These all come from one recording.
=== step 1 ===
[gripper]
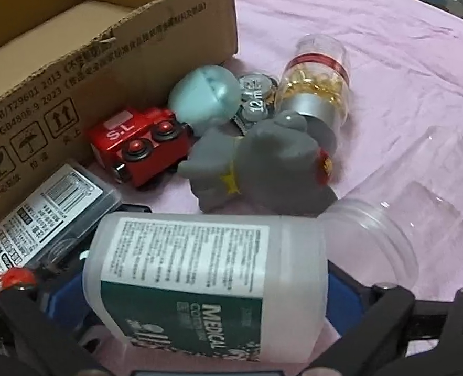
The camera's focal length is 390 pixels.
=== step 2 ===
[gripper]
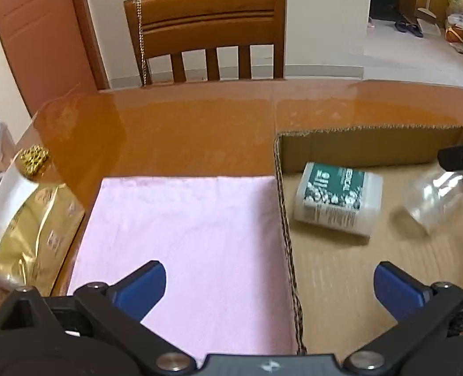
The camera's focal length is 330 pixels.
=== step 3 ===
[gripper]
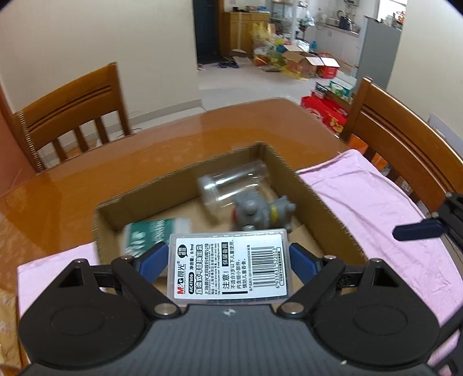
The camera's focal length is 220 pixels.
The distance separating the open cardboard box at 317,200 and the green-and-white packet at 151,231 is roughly 192 millimeters.
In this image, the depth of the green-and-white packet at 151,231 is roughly 227 millimeters.
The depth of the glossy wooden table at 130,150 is 409 millimeters.
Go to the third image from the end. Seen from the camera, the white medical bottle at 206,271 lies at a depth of 121 millimeters.
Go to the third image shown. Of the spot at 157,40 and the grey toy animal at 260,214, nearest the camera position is the grey toy animal at 260,214.
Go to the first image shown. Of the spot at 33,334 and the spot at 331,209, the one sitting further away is the spot at 331,209.
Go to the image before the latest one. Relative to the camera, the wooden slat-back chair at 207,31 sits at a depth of 714 millimeters.
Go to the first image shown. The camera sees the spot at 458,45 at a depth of 323 millimeters.
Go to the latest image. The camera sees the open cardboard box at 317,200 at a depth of 232 millimeters.
